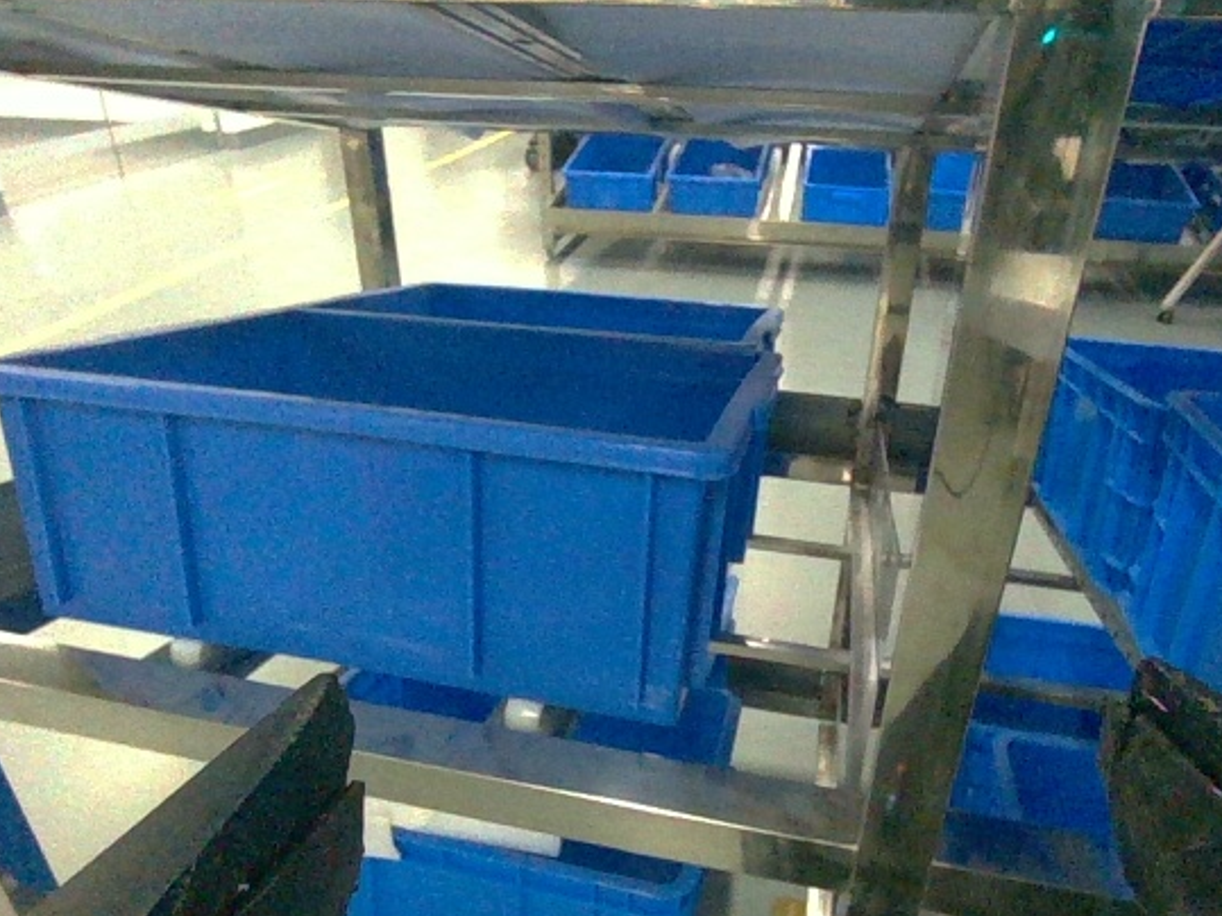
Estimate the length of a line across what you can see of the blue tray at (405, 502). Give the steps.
Real span ≈ 44.1 cm
Endpoints: (14, 459), (722, 538)
Apparent span = √((722 - 14)² + (538 - 459)²) = 712 px
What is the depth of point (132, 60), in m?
0.587
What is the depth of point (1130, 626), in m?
0.655
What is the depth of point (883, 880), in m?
0.454
